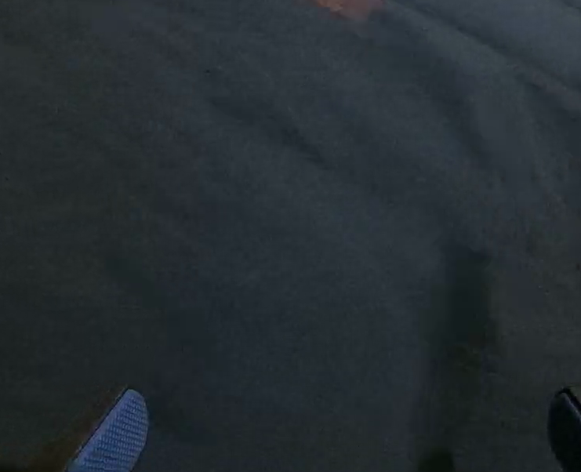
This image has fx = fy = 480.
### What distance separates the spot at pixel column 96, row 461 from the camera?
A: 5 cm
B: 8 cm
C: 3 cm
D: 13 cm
B: 8 cm

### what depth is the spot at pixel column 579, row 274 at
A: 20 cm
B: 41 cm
A: 20 cm

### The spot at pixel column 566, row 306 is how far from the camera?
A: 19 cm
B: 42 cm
A: 19 cm

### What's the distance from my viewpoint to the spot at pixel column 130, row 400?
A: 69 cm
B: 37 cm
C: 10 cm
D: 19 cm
C: 10 cm

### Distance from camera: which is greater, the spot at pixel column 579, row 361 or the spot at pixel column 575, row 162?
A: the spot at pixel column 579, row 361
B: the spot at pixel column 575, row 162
B: the spot at pixel column 575, row 162

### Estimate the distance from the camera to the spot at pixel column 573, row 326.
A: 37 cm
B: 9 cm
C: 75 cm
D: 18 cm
D: 18 cm

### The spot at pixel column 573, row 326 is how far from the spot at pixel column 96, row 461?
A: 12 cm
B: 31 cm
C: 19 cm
C: 19 cm

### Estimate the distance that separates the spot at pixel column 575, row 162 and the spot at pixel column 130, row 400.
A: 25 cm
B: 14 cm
A: 25 cm

